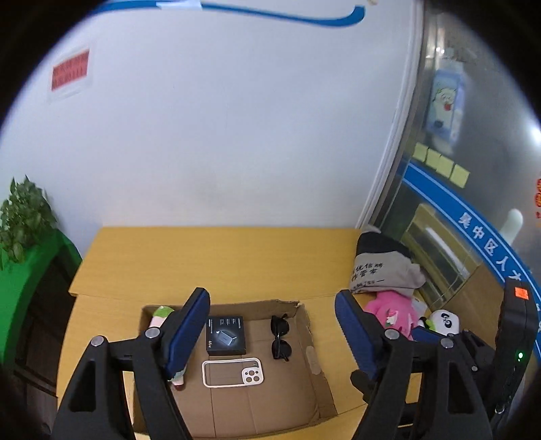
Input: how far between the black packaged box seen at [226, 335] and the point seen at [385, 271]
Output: approx. 54.9cm
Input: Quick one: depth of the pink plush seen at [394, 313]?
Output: approx. 49.7cm
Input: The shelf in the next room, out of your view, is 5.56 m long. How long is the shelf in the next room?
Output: 5.56 m long
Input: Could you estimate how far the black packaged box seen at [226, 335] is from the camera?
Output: approx. 46.2cm
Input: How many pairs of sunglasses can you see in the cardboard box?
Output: There is one pair of sunglasses in the box.
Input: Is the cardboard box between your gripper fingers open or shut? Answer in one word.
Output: Open
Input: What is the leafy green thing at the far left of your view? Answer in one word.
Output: Plant
